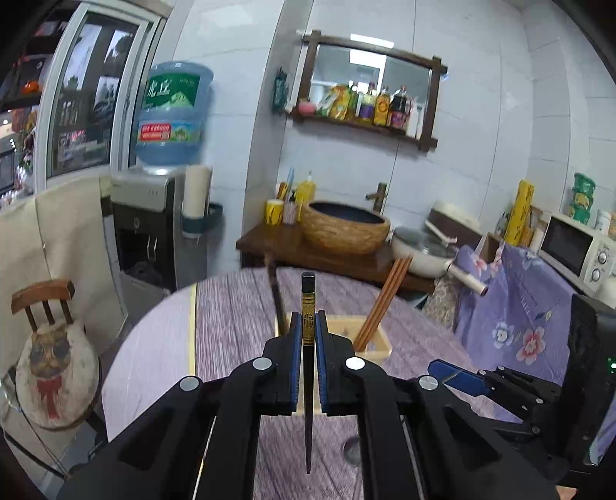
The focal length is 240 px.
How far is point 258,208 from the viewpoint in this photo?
104.3 cm

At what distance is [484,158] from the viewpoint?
37.56 inches

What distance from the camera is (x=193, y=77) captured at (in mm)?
530

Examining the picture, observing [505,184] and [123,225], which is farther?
[505,184]

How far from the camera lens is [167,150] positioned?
2.043 ft

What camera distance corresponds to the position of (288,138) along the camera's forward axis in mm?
1112

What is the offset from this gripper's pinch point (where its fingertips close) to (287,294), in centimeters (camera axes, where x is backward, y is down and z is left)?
(-47.3, 6.0, 5.3)

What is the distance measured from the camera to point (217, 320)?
1.511 feet

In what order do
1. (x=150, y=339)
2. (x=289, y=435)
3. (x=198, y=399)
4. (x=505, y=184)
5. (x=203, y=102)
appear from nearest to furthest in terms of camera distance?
(x=198, y=399), (x=289, y=435), (x=150, y=339), (x=203, y=102), (x=505, y=184)

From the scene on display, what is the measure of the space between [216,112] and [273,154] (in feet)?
1.173

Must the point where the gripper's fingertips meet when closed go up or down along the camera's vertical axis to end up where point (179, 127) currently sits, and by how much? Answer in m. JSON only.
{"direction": "up", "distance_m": 0.462}

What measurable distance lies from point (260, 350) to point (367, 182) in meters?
0.996

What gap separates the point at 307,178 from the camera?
115.8 cm

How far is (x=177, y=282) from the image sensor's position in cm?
78.3

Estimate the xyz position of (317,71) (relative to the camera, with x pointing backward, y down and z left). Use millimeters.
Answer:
(-945, -968, -46)

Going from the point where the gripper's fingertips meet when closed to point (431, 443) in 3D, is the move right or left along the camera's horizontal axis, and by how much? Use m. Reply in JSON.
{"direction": "right", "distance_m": 0.033}

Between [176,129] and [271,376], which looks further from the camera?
[176,129]

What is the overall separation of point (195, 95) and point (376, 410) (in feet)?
2.883

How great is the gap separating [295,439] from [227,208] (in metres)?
0.832

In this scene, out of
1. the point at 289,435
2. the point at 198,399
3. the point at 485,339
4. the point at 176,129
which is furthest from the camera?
the point at 485,339

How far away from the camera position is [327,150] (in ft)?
3.635

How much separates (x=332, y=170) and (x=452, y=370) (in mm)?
1128

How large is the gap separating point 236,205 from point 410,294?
775mm

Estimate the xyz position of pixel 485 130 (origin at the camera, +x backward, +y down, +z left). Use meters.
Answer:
(-0.887, -0.708, -0.982)

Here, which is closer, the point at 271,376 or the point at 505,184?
the point at 271,376

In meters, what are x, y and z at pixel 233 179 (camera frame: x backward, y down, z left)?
(-0.840, -0.301, 0.288)

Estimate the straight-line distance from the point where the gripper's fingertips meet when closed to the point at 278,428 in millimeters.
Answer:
263
